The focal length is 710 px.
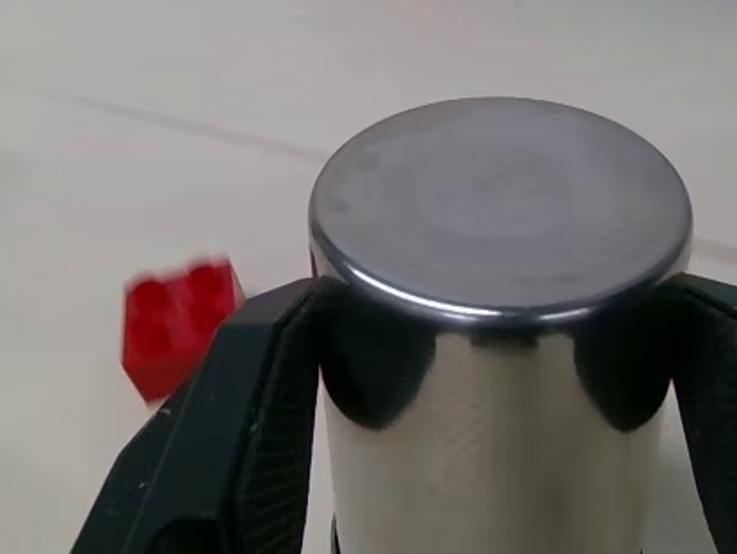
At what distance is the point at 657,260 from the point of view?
76 mm

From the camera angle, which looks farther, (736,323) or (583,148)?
(583,148)

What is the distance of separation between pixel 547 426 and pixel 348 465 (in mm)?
32

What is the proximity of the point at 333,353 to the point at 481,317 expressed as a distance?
0.079ft

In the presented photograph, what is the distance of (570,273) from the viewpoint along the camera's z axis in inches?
3.03

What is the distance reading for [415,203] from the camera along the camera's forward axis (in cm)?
9.1

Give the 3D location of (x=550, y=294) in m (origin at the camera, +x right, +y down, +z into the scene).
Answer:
(0.020, 0.002, 0.075)

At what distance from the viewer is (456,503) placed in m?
0.09

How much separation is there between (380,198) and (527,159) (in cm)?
2.3

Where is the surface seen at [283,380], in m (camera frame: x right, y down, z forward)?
(-0.009, 0.011, 0.080)

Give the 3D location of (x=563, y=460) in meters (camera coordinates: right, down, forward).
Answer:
(0.024, 0.022, 0.084)

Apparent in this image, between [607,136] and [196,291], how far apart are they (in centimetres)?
13.5

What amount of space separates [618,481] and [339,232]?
0.161ft

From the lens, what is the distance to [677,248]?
0.08 metres

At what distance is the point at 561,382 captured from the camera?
77 millimetres

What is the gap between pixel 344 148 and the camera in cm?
10.4

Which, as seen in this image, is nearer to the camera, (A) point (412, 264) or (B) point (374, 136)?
(A) point (412, 264)

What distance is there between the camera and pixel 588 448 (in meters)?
0.08

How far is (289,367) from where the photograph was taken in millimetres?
82
